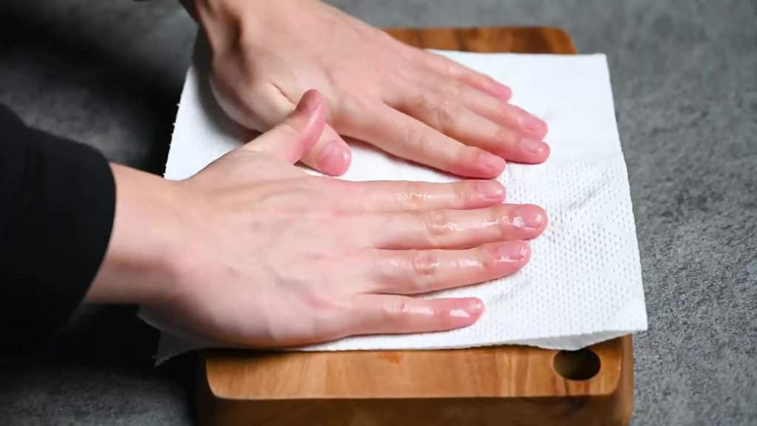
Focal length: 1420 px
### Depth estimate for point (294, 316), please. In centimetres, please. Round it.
Maybe 59 centimetres.

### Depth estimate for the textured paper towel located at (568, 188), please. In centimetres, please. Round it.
Maybe 66 centimetres.

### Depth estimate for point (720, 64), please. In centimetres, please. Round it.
Maybe 83 centimetres.

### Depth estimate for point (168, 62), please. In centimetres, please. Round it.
Maybe 83 centimetres.

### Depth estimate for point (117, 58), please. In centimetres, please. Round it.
Maybe 83 centimetres.

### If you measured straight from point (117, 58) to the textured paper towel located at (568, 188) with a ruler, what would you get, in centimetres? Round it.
Somewhere around 31 centimetres.

